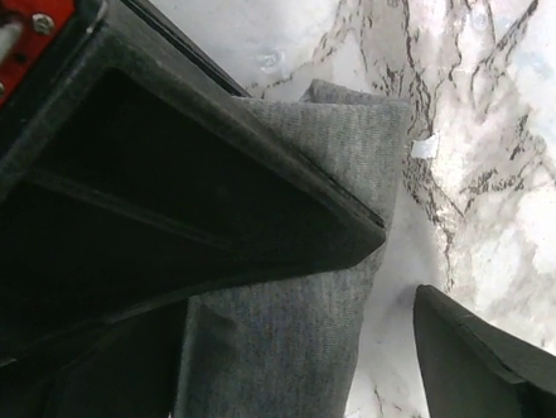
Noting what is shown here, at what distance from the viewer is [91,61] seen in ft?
0.211

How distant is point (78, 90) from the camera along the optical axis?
0.217 ft

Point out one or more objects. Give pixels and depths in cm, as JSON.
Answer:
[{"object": "underwear", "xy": [284, 344], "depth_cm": 11.5}]

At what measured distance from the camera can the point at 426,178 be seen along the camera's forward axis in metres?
0.140

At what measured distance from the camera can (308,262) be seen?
114 mm

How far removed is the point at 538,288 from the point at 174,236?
4.45 inches

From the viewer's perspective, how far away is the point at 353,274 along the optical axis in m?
0.122

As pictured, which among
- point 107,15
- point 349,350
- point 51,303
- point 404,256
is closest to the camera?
point 107,15

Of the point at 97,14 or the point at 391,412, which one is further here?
the point at 391,412

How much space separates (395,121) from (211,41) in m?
0.055

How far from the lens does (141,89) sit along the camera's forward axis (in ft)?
0.235

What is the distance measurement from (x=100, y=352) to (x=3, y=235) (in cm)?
2.7

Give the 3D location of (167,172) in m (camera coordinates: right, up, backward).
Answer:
(-0.019, 0.006, -0.086)

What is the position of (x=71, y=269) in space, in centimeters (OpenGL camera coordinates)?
(-3.8, -1.1, -9.3)

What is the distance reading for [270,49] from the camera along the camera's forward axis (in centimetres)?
13.5

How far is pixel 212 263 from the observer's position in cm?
10.6

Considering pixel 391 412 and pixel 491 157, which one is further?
pixel 391 412

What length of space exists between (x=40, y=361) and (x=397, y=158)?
0.087 m
